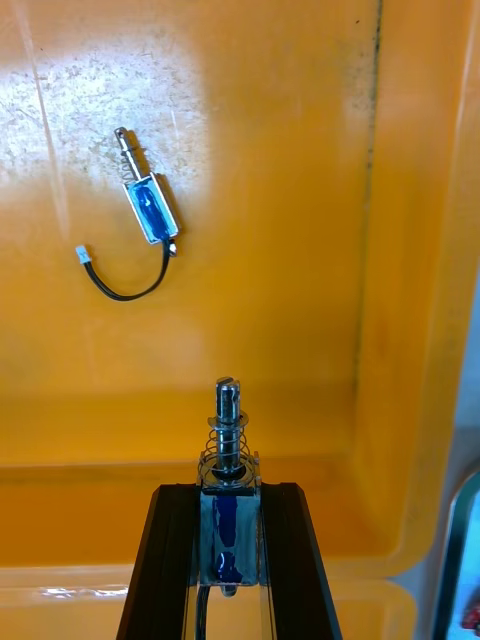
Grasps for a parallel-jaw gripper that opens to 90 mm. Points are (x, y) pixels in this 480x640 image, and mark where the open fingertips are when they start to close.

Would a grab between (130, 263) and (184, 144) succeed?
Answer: Yes

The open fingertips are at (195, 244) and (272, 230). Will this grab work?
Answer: No

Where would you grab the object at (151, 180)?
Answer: [[115, 217], [197, 205]]

